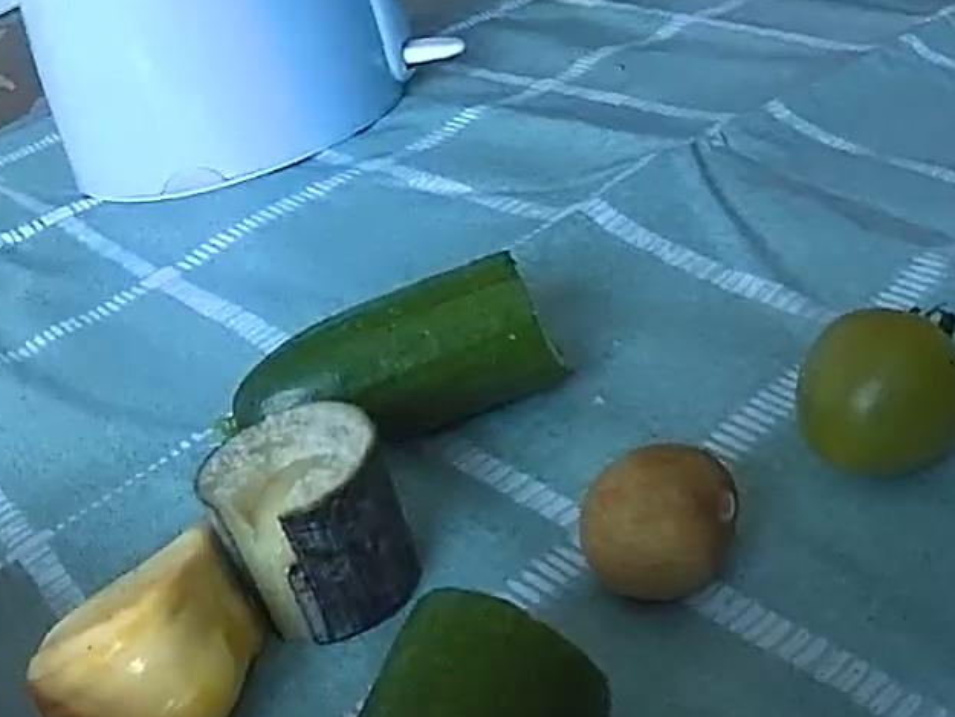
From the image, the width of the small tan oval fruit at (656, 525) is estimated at 28 mm.
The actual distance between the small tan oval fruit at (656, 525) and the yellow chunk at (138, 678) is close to 93 mm.
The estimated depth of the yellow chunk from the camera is 189 mm.
